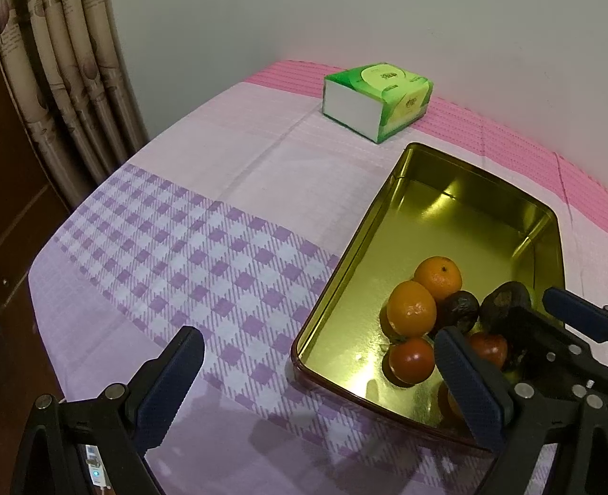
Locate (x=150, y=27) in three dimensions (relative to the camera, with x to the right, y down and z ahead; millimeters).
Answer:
(-458, -633, 581)

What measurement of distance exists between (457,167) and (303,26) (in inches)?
16.82

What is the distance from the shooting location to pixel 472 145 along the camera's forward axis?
350 millimetres

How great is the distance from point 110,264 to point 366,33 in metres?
0.521

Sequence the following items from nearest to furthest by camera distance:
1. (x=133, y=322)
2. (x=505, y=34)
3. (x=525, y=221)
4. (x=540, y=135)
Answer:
(x=133, y=322), (x=525, y=221), (x=505, y=34), (x=540, y=135)

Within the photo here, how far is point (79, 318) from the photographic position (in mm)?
201

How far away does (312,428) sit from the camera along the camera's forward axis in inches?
6.45

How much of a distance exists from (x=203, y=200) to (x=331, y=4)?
0.431 metres

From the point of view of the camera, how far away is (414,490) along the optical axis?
132 millimetres

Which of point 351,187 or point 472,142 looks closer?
point 351,187

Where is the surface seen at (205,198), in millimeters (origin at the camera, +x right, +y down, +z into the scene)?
(-98, -48, 278)

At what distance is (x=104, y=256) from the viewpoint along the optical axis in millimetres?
239

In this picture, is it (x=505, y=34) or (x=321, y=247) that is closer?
(x=321, y=247)

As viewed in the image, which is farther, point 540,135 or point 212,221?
point 540,135

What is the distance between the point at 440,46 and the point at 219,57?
508 millimetres

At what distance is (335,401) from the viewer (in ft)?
0.572

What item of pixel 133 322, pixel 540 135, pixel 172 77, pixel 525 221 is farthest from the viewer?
pixel 172 77

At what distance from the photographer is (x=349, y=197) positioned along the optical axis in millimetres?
279

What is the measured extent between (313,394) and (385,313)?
0.263ft

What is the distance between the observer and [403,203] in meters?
0.274

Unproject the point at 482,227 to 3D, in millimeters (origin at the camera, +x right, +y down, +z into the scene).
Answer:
(182, -21, 258)

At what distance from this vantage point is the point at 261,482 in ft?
0.465

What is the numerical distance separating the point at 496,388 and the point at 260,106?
0.426 metres
